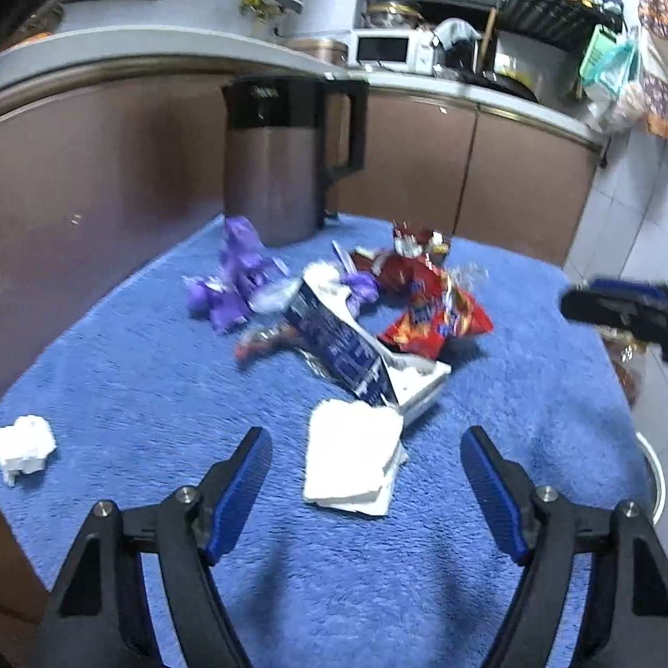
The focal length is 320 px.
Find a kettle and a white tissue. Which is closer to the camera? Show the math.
Kettle: at (278, 177), depth: about 34.8 cm
White tissue: at (355, 453), depth: about 16.4 cm
Comparison: 16.4 < 34.8
Closer to the camera: white tissue
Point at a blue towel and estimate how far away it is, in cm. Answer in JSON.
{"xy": [144, 397], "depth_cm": 19.6}
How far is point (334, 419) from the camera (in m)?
0.184
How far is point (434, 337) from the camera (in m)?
0.207
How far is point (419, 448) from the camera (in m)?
0.194
